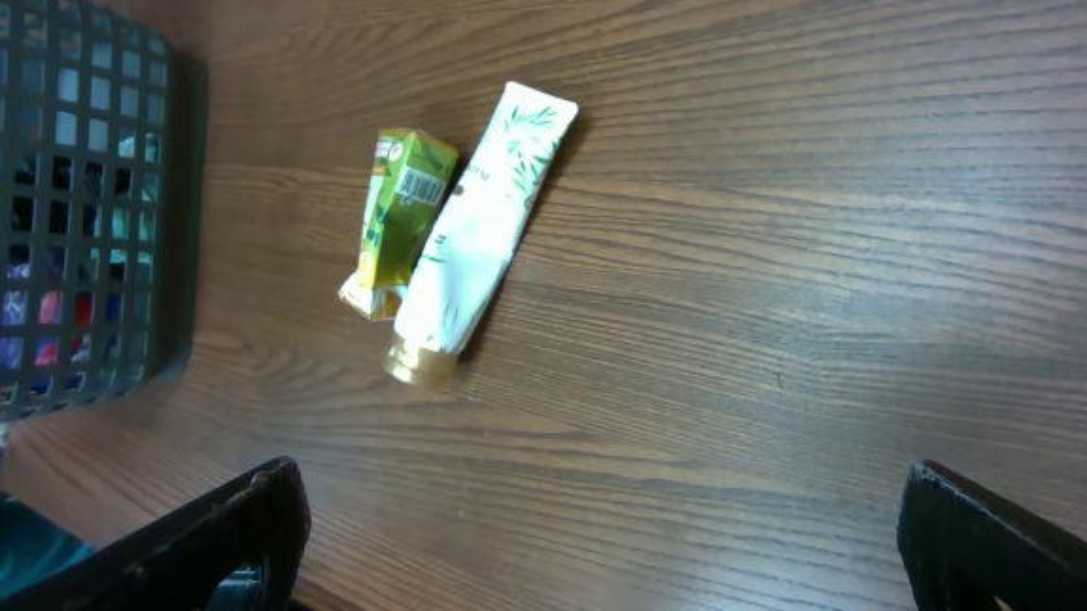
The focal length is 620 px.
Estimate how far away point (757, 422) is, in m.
0.35
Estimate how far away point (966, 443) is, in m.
0.30
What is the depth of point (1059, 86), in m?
0.29
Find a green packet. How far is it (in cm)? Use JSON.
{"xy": [413, 157], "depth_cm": 41.8}
